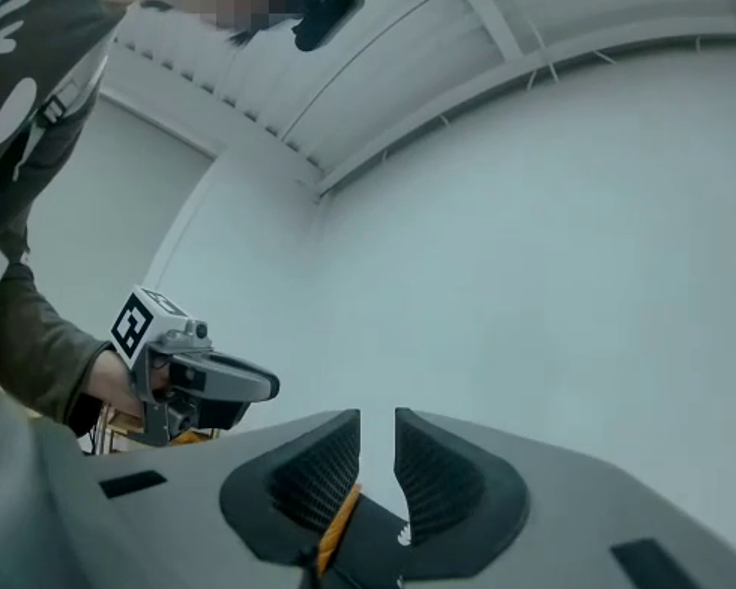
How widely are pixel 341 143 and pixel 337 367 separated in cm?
173.7

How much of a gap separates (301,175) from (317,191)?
21.2 centimetres

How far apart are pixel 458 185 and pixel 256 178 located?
1540mm

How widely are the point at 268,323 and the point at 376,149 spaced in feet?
4.891

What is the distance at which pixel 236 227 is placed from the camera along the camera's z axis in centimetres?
151.6

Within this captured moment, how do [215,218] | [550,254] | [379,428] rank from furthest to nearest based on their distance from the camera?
1. [215,218]
2. [379,428]
3. [550,254]

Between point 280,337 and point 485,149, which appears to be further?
point 280,337

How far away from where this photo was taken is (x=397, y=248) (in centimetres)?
114.4

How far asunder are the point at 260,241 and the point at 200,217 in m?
0.468

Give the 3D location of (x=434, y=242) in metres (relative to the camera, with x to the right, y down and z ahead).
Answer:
(0.301, -0.235, 0.987)

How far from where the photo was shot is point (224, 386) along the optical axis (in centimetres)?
17.9

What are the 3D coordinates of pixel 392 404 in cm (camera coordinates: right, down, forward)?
(9.4, 43.0, 82.6)

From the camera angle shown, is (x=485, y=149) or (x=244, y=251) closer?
(x=485, y=149)

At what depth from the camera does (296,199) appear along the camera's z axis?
187.0 centimetres

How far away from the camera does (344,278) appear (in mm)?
1373

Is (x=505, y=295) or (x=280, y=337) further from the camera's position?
(x=280, y=337)

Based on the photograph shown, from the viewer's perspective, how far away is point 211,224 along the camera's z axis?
1399mm

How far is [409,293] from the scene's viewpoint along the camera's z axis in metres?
0.983

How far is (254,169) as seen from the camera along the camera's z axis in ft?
5.315

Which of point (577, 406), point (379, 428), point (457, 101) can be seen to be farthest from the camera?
point (457, 101)

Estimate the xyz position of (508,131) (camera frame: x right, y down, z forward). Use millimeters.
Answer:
(696, -824, 883)

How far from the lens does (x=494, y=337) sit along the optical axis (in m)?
0.657

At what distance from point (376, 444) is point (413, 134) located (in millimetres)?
1896
